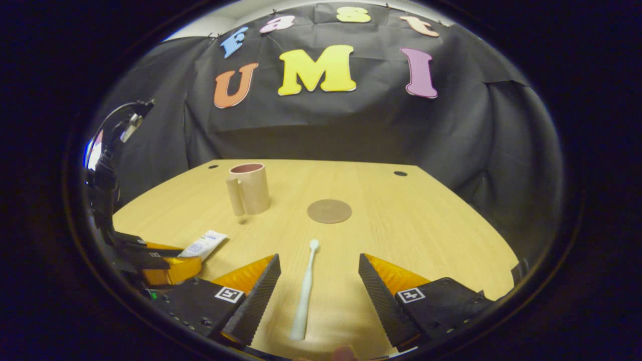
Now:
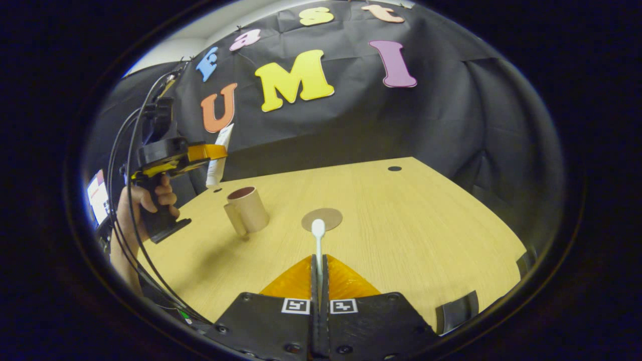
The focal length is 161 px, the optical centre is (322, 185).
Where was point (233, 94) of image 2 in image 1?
[252, 73]
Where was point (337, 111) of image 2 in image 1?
[355, 107]
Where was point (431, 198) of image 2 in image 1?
[436, 205]
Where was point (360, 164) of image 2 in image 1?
[366, 164]
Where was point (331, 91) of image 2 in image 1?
[352, 87]
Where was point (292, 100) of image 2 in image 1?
[311, 88]
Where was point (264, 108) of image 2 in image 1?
[280, 91]
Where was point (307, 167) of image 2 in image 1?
[311, 158]
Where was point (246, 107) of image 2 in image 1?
[261, 88]
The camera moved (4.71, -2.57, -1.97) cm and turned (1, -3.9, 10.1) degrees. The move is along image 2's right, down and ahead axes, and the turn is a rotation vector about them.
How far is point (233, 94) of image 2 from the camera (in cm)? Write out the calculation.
In image 1: (252, 73)
Lens distortion: too large to triangulate
Depth: about 67.1 cm
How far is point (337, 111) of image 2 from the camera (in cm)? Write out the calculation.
In image 1: (355, 107)
Lens distortion: too large to triangulate
Depth: about 60.4 cm
